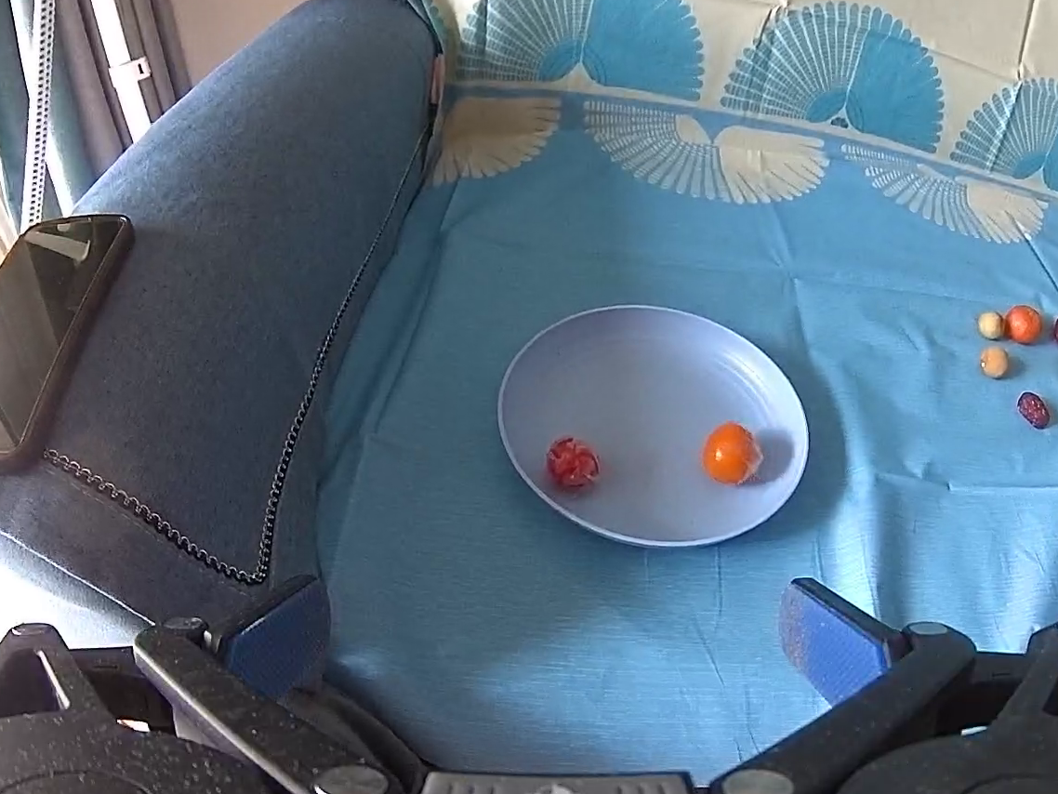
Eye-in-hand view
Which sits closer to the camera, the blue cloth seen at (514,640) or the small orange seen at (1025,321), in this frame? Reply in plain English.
In this photo, of the blue cloth seen at (514,640) and the small orange seen at (1025,321), the one closer to the camera is the blue cloth.

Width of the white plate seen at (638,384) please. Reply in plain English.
In reality, the white plate seen at (638,384) is 19.4 centimeters wide.

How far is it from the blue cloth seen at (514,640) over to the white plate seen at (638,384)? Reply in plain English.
The actual distance between the blue cloth seen at (514,640) and the white plate seen at (638,384) is close to 19.3 centimeters.

